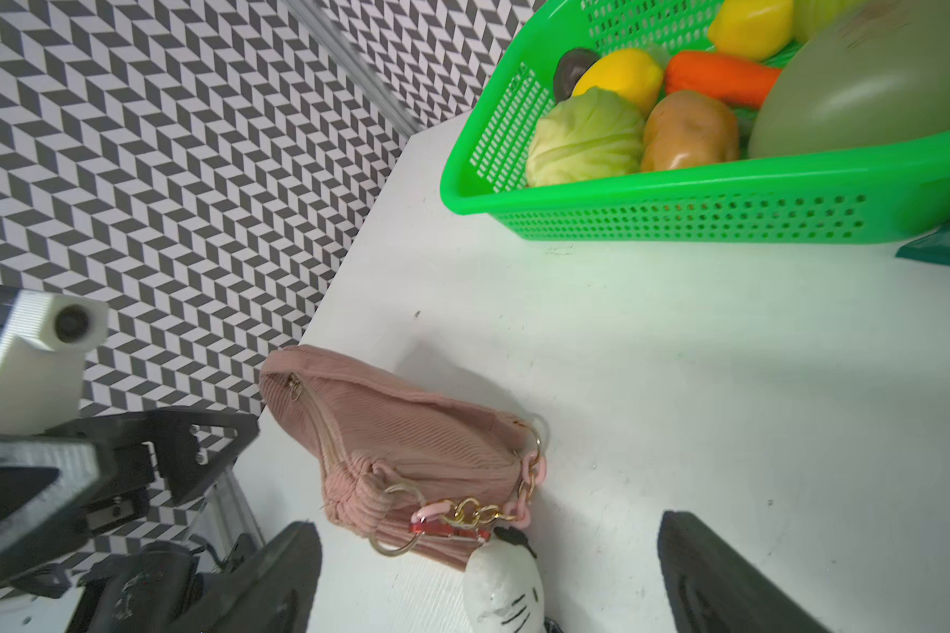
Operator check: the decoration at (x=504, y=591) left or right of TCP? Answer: Right.
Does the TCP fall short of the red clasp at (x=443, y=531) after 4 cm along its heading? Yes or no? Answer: Yes.
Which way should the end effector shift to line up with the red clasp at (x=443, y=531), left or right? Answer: Left.
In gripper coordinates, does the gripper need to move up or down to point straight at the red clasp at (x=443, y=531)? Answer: Down.
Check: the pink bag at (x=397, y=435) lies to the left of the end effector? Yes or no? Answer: Yes.
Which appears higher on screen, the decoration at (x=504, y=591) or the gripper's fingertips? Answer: The gripper's fingertips.
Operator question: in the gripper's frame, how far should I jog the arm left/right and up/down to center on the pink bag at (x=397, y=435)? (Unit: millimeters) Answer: 43 mm to the left / 80 mm down.
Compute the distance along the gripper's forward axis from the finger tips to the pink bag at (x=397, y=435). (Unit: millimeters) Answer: Approx. 117 mm.
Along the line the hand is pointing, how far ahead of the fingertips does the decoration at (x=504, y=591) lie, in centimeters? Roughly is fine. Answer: Approx. 5 cm.
